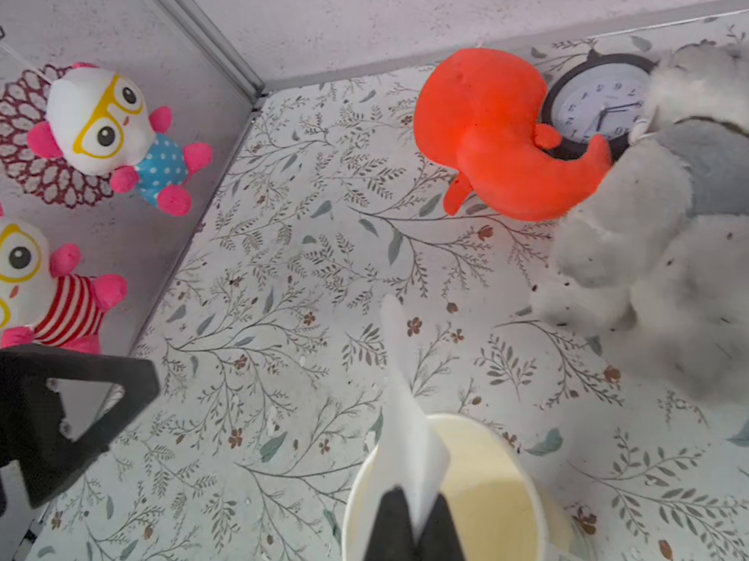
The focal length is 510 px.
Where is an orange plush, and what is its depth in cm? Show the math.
Pixel: (477, 109)
Edges: (444, 199), (544, 101)
Span in the image = √((544 - 444)² + (199 - 101)²) = 140 px
Physical span ≈ 12.1 cm
Distance from the camera = focal length × physical span / span in the image = 510 × 12.1 / 140 = 44.1 cm
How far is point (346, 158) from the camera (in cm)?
64.0
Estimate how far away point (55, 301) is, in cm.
56.7
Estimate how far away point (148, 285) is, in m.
0.727
